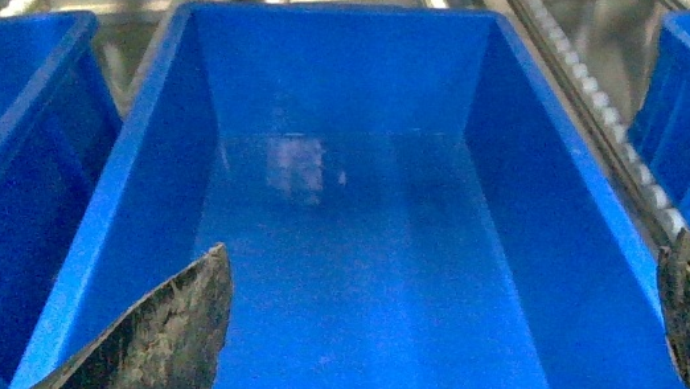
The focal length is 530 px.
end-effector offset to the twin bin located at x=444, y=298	Right 3.6 centimeters; down 30.0 centimeters; forward 28.3 centimeters
